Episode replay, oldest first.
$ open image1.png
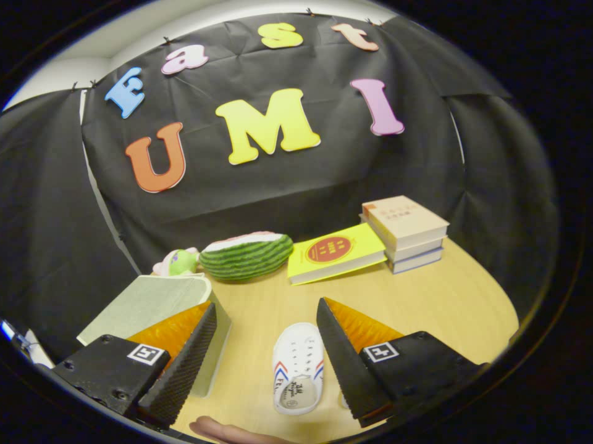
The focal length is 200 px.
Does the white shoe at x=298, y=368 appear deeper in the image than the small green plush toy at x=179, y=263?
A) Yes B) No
B

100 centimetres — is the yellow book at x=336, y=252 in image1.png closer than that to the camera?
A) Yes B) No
A

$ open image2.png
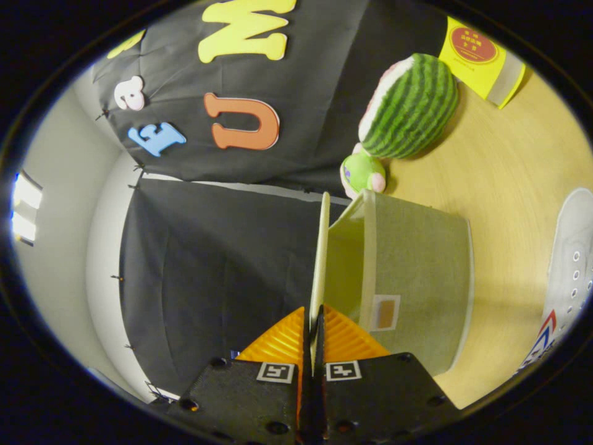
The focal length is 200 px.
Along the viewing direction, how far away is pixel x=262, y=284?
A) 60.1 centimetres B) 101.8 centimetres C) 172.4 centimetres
B

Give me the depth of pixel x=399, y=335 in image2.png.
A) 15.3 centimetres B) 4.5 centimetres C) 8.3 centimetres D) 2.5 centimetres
A

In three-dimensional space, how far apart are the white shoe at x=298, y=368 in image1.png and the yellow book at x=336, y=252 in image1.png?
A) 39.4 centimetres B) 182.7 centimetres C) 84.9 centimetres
A

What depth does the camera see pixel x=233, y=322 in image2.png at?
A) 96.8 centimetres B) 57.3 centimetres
A

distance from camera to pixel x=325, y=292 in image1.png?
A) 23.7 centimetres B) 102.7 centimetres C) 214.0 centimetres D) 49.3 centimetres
D

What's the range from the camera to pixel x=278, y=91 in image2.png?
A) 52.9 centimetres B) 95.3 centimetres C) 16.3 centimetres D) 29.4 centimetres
A

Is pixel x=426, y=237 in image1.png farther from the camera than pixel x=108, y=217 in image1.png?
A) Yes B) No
B

